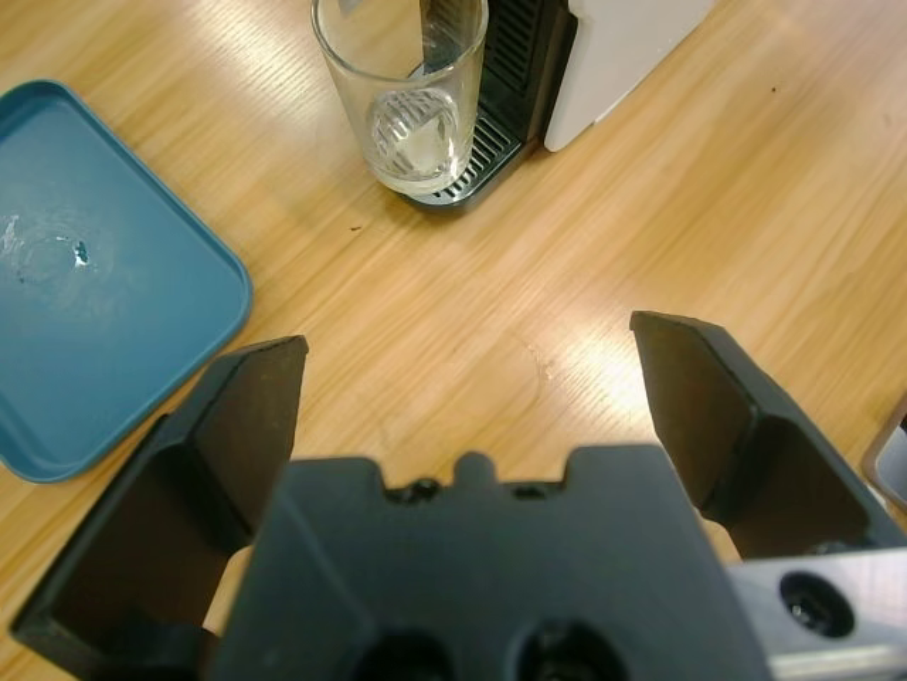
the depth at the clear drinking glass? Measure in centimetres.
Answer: Approximately 20.6 centimeters.
